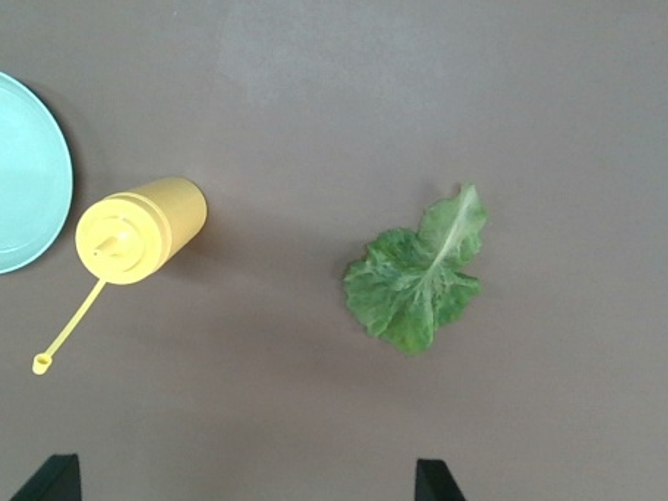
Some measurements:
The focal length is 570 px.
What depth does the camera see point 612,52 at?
about 52.4 centimetres
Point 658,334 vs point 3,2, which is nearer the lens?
point 3,2
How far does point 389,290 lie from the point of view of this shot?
about 55.2 centimetres
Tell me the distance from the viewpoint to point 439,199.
about 55.0 centimetres
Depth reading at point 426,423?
about 59.8 centimetres
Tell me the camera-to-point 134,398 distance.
about 58.6 centimetres
